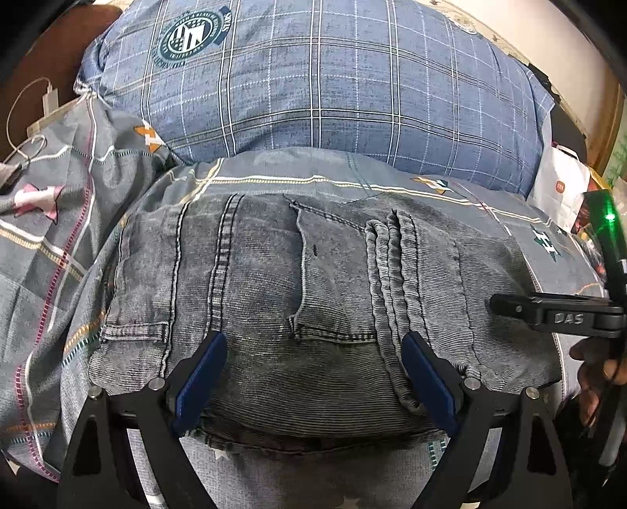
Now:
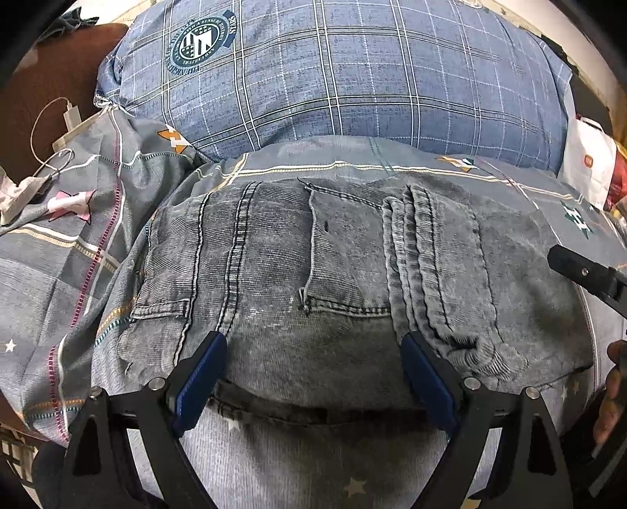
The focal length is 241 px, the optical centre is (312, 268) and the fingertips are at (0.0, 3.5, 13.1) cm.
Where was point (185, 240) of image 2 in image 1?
[162, 254]
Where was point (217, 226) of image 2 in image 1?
[197, 241]
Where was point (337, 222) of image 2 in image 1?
[324, 245]
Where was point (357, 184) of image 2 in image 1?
[339, 204]
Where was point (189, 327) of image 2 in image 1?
[169, 353]
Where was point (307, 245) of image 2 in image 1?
[297, 270]
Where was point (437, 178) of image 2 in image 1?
[417, 201]
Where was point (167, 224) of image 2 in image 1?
[140, 233]
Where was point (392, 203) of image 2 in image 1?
[377, 226]
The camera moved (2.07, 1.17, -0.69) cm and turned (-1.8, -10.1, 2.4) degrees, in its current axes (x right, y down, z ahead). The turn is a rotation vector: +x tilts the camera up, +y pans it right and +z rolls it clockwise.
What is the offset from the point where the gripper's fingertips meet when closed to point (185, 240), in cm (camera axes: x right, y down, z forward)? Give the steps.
In image 1: (162, 254)
Lens distortion: too large to triangulate
Depth by eye ≈ 18.2 cm
Right of the camera ≈ -10.6 cm
Down from the camera ≈ -2.3 cm
Offset = (right, down, depth) − fingertips = (-10.6, -2.3, 18.2) − (0.0, 3.5, 13.1) = (-10.6, -5.8, 5.1) cm
Between the fingers? no
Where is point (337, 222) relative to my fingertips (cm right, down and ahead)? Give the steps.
In image 1: (324, 245)
Lens distortion: small
With the camera's turn undone = (324, 245) rotated by (1.8, 10.1, -2.4) degrees = (366, 235)
Disparity in x = 366 − 337 = 29 px
Pixels from centre = 366 − 312 = 54 px
Depth = (focal length × move right − pixels from centre × move ahead) ÷ disparity = (241 × 2.07 − 54 × (-0.69)) ÷ 29 = (498.87 − (-37.26)) ÷ 29 = 536.13 ÷ 29 = 18.5 cm
Right of the camera = (x − centre x) × depth ÷ focal length = (337 − 312) × 18.5 ÷ 241 = 1.9 cm
Down from the camera = (y − centre y) × depth ÷ focal length = (222 − 268) × 18.5 ÷ 241 = -3.5 cm
Offset = (right, down, depth) − fingertips = (1.9, -3.5, 18.5) − (0.0, 3.5, 13.1) = (1.9, -7.0, 5.4) cm
Between the fingers? no
